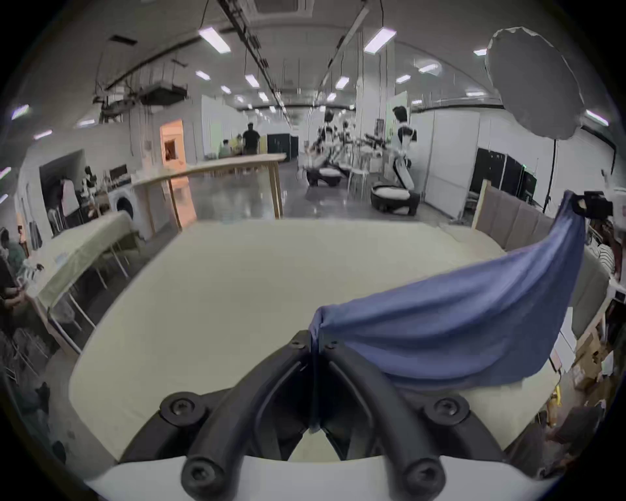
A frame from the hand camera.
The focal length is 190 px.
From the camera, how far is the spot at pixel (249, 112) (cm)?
563.7 cm

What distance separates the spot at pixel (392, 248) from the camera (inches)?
30.9 in

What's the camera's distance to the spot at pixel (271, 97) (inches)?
210.7 in

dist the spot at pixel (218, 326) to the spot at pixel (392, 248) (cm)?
73.7 cm

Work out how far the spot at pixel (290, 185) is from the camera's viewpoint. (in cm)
392.5 cm

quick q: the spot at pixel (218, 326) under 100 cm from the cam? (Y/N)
Y

